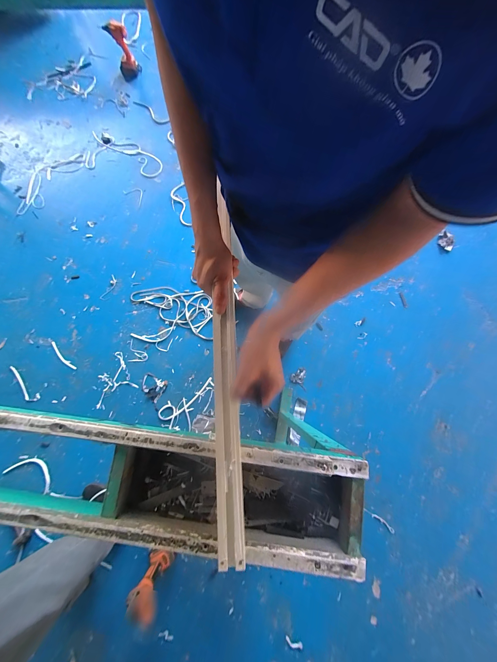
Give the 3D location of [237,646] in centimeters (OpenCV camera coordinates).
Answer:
(-4.8, 133.8, 105.4)

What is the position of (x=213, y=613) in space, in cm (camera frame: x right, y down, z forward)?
(-15.2, 123.3, 108.3)

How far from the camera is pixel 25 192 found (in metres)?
1.52

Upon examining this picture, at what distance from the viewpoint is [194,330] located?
134.0cm

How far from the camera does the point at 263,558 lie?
1.252ft

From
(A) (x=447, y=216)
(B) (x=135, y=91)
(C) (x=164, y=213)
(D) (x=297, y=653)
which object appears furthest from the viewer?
(B) (x=135, y=91)

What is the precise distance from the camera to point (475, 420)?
1.20m

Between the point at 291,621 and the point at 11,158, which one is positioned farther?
the point at 11,158

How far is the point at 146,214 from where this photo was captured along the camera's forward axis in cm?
148.3

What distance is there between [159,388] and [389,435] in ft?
3.82

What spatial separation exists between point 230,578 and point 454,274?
6.229ft

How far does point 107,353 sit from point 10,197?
1.19 metres

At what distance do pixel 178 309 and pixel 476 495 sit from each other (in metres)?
1.71

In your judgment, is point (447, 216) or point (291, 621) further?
point (291, 621)

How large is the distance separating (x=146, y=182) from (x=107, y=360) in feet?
3.58

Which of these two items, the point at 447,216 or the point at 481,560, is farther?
the point at 481,560

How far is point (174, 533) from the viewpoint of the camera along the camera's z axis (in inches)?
15.54

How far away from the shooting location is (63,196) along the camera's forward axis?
149.7 centimetres

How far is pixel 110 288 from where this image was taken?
1.39 metres

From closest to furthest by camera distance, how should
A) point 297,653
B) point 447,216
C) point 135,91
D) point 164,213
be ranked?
1. point 447,216
2. point 297,653
3. point 164,213
4. point 135,91

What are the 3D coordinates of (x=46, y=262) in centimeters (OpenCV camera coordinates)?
(-115.3, -39.0, 142.3)

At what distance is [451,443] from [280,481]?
1.23 m

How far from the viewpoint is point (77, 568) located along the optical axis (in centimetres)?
84.1
